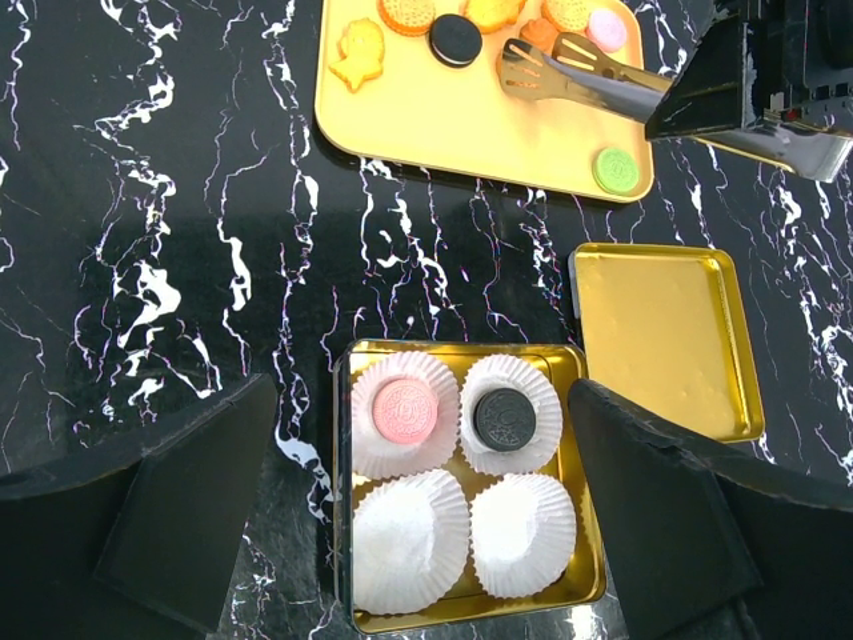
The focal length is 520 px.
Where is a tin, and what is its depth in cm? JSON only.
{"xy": [341, 507], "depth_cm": 31.0}
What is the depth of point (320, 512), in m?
0.342
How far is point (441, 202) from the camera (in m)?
0.419
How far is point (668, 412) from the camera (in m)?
0.439
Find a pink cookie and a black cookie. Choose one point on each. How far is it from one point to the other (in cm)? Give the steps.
Pink cookie: pixel (404, 408), depth ≈ 35.3 cm
Black cookie: pixel (505, 416), depth ≈ 36.6 cm
Offset in the image plane ≈ 7.1 cm
Depth offset = 36.6 - 35.3 = 1.3 cm
Total distance = √(offset in the image plane² + depth offset²) = √(7.1² + 1.3²) = 7.2 cm
